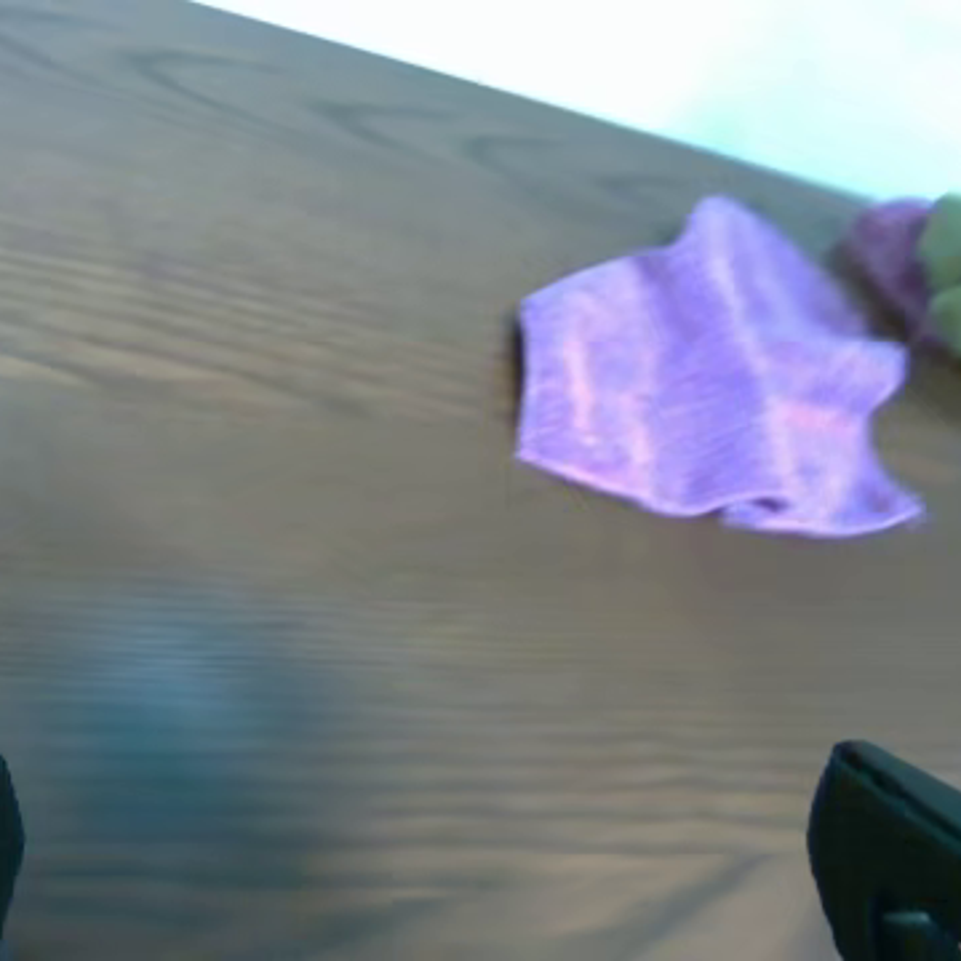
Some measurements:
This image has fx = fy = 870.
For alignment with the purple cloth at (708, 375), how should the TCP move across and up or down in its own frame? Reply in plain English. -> Shift 14.8 cm right and 6.5 cm down.
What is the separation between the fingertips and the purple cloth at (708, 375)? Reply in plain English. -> approx 36.6 cm
